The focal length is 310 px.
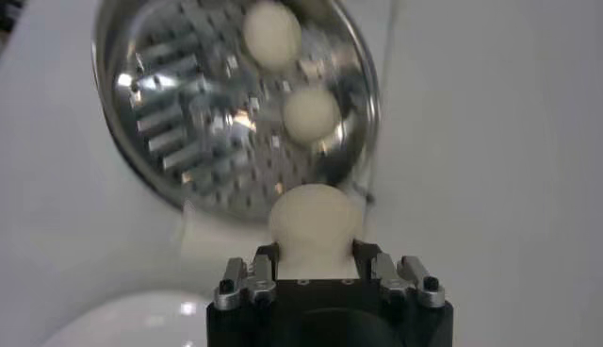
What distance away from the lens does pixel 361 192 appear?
61.2cm

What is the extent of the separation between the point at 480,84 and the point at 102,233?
0.593m

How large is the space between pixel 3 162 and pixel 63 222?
0.098 m

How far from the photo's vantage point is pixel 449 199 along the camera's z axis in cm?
47.0

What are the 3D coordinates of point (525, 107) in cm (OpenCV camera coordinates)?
(29.7, -9.7, 41.3)

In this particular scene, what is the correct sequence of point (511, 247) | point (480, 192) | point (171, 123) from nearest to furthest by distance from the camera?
point (171, 123), point (511, 247), point (480, 192)

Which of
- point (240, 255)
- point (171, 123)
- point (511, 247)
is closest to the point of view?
point (240, 255)

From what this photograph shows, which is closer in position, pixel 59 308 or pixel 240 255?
pixel 240 255

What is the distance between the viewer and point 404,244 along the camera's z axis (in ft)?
1.685

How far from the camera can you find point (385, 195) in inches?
23.31

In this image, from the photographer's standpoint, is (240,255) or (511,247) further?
(511,247)

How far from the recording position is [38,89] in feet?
1.332

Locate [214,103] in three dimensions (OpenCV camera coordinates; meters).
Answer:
(-0.104, -0.088, 0.361)

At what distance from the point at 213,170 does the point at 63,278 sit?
0.247 m

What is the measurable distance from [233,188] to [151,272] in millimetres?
193

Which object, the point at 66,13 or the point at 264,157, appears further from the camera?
the point at 66,13

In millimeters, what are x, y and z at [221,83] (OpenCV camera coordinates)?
(-97, -114, 368)

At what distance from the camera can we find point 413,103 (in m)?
0.593

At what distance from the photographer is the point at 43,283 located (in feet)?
1.250

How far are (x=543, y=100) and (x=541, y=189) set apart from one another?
118 mm

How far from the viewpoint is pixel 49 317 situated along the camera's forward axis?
0.379 m

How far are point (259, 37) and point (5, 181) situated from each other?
358mm

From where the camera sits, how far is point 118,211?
426 mm
